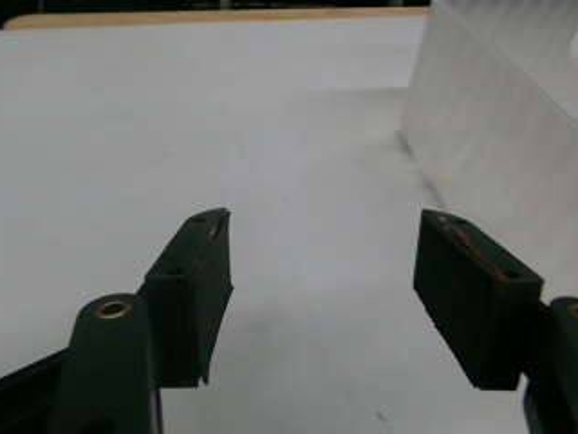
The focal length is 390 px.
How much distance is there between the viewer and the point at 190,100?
283 mm

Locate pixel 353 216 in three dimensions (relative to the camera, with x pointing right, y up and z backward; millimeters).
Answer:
(37, 1, -229)

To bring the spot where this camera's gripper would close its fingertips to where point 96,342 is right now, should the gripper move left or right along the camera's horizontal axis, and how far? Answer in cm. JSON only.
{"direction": "left", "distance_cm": 3.7}

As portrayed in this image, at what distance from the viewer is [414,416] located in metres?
0.162

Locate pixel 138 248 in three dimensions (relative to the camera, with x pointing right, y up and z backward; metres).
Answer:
(-0.077, -0.016, -0.198)

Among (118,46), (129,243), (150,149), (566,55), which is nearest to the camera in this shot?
(129,243)

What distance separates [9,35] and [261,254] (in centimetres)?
28.9

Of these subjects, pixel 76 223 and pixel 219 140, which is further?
pixel 219 140

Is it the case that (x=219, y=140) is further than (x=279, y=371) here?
Yes

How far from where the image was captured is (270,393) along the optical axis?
0.161m

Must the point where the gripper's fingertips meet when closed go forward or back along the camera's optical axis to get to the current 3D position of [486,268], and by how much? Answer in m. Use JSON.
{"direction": "back", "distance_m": 0.039}

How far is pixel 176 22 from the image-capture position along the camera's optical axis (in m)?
0.361

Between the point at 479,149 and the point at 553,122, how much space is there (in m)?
0.045

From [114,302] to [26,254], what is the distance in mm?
156

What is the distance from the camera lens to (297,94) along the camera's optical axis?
0.303m

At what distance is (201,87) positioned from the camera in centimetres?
29.4

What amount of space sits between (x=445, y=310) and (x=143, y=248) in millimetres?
155

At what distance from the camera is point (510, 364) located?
75 millimetres

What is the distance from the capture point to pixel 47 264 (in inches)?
7.33

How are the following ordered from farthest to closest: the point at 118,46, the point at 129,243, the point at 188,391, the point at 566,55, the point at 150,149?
the point at 118,46 → the point at 566,55 → the point at 150,149 → the point at 129,243 → the point at 188,391

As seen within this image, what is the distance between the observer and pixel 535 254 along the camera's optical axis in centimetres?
18.5

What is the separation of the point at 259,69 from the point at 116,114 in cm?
12.0

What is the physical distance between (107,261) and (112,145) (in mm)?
88

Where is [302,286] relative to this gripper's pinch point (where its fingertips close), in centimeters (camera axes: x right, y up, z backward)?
(-0.2, -2.7, -8.1)

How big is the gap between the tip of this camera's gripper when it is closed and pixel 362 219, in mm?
120

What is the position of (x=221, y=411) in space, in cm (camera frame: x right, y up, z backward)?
(-2.7, -7.7, -15.4)

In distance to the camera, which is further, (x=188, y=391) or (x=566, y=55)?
(x=566, y=55)
